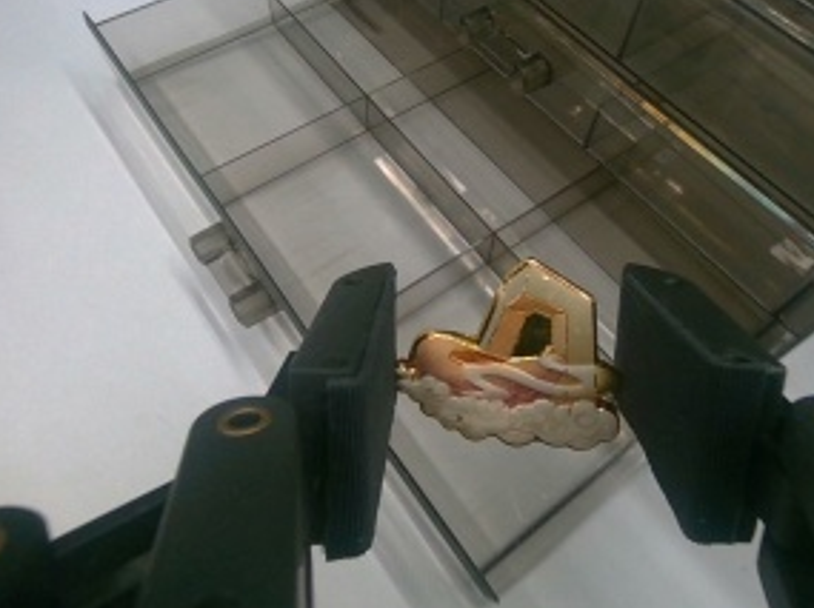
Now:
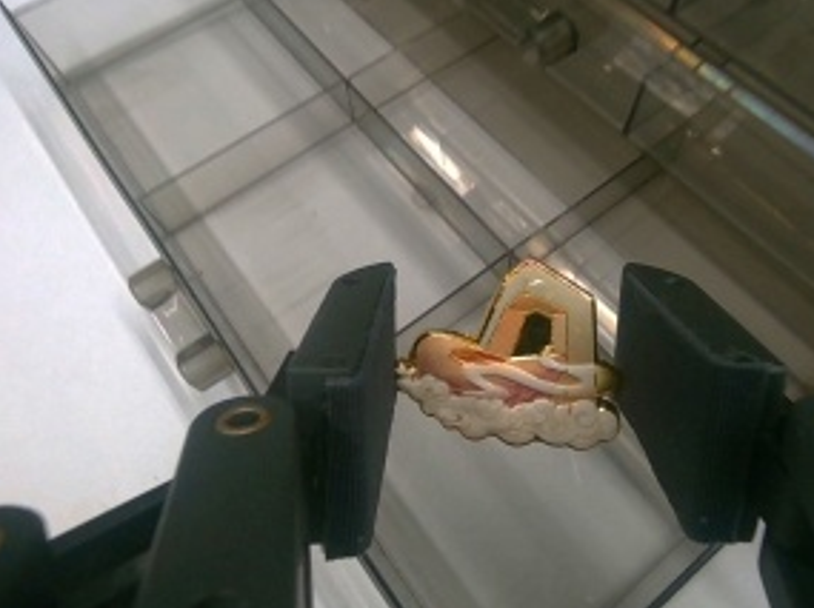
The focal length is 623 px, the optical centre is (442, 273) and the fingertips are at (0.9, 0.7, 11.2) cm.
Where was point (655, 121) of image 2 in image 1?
[608, 140]
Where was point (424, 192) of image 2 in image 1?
[424, 189]
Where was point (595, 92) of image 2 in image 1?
[562, 115]
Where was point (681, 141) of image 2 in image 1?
[629, 159]
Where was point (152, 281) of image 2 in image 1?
[208, 241]
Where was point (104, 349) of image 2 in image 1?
[159, 298]
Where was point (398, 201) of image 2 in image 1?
[401, 195]
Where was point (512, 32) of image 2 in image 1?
[503, 67]
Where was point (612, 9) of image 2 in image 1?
[578, 55]
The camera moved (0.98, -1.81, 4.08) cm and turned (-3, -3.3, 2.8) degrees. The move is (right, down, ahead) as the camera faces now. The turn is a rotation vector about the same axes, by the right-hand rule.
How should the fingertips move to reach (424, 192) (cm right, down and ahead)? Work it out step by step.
In image 1: (424, 189)
Lens distortion: small
Without the rotation = (424, 189) rotated by (3, 3.3, -2.8) degrees = (455, 156)
Shift in y = 156 - 192 = -36 px
Pixels from centre = 156 - 273 = -117 px
Depth = (focal length * move down - pixels from centre * move ahead) / shift = (623 * (-1.81) - (-117) * 4.08) / (-36) = (-1127.63 - (-477.36)) / (-36) = -650.27 / (-36) = 18.1 cm
Right of the camera = (x - centre x) * depth / focal length = (424 - 442) * 18.1 / 623 = -0.5 cm
Down from the camera = (y - centre y) * depth / focal length = (192 - 273) * 18.1 / 623 = -2.4 cm
Offset = (right, down, depth) - fingertips = (-0.5, -2.4, 18.1) - (0.9, 0.7, 11.2) = (-1.4, -3.1, 6.9) cm
Between the fingers? no
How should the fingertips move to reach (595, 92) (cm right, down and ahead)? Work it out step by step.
In image 1: (562, 115)
Lens distortion: small
Without the rotation = (562, 115) rotated by (3, 3.3, -2.8) degrees = (593, 71)
Shift in y = 71 - 92 = -21 px
Pixels from centre = 71 - 273 = -202 px
Depth = (focal length * move down - pixels from centre * move ahead) / shift = (623 * (-1.81) - (-202) * 4.08) / (-21) = (-1127.63 - (-824.16)) / (-21) = -303.47 / (-21) = 14.5 cm
Right of the camera = (x - centre x) * depth / focal length = (595 - 442) * 14.5 / 623 = 3.6 cm
Down from the camera = (y - centre y) * depth / focal length = (92 - 273) * 14.5 / 623 = -4.2 cm
Offset = (right, down, depth) - fingertips = (3.6, -4.2, 14.5) - (0.9, 0.7, 11.2) = (2.7, -4.9, 3.3) cm
Between the fingers? no
